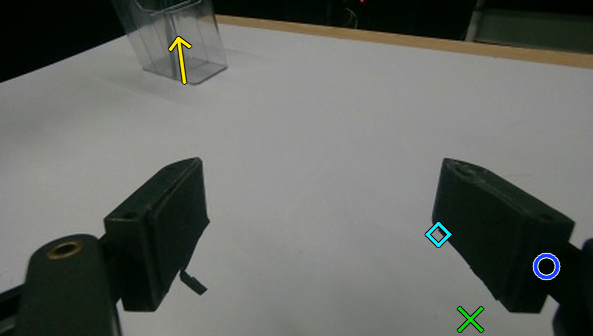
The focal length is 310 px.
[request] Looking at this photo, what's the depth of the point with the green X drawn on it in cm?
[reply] 15.3 centimetres
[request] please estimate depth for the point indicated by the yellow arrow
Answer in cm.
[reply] 34.4 centimetres
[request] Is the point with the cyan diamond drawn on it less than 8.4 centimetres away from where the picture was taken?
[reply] no
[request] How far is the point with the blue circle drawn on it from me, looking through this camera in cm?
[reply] 6.7 centimetres
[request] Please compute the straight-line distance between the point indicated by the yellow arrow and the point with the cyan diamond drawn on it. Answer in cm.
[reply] 33.0 centimetres
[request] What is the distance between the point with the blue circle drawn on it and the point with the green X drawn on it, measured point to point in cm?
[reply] 10.7 centimetres
